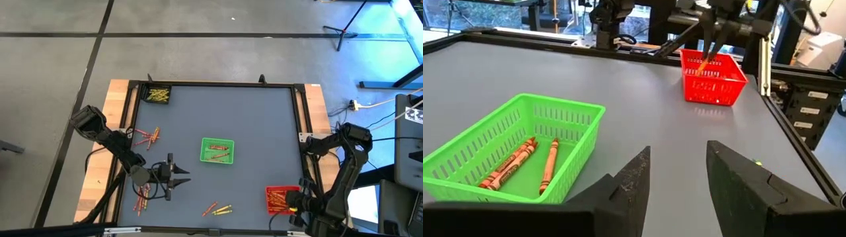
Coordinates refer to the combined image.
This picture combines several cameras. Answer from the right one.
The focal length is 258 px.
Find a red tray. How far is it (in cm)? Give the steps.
Position in the image: (714, 81)
Opposite edges: (681, 74), (747, 81)
Size in pixels = sqrt((747 - 681)**2 + (81 - 74)**2) = 66 px
Real size ~ 11.1 cm
Distance = focal length * real size / size in pixels = 258 * 11.1 / 66 = 43.4 cm
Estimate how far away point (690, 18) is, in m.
0.898
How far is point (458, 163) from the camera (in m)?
0.223
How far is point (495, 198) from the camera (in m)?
0.184
